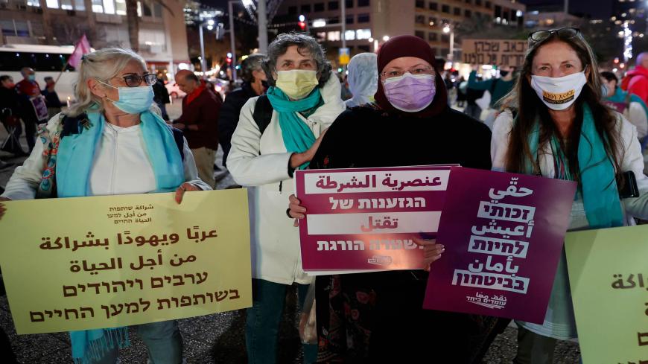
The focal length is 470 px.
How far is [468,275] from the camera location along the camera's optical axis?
1891mm

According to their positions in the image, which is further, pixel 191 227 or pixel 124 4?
pixel 124 4

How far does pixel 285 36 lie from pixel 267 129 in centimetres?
54

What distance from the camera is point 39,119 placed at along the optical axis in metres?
11.7

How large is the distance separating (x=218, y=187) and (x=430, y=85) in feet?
20.6

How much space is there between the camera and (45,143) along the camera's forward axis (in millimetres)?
2303

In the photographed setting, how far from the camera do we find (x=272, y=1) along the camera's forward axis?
14.8 meters

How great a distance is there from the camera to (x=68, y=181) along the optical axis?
223 centimetres

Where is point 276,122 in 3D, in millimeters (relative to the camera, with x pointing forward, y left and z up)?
(2445, 244, 308)

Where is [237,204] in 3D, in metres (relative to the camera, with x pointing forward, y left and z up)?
(2.26, 0.41, -0.11)

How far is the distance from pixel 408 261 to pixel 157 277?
1200 millimetres

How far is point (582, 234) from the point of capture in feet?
6.27

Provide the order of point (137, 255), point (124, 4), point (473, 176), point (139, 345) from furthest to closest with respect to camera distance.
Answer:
point (124, 4) → point (139, 345) → point (137, 255) → point (473, 176)

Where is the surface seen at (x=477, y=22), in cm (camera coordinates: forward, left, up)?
(5888, -1911, 1981)

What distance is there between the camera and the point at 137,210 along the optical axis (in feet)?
7.19

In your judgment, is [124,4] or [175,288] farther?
[124,4]

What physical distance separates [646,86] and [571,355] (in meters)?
5.22

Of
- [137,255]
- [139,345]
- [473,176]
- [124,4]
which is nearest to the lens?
[473,176]

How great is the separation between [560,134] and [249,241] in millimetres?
1515

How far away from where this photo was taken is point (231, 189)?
2.29 meters

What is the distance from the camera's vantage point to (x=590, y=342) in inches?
75.9

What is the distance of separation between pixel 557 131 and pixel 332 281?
3.93ft
